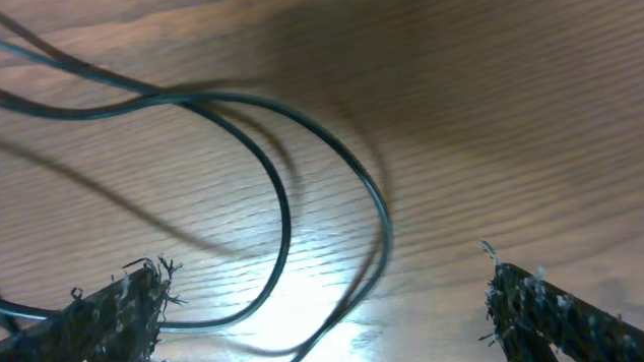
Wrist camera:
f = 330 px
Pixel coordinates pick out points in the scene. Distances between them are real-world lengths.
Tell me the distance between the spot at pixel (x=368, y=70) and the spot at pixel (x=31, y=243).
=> 21.7cm
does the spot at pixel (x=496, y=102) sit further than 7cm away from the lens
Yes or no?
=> Yes
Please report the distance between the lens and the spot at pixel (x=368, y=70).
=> 17.3cm
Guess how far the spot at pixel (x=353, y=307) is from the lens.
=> 19.1cm
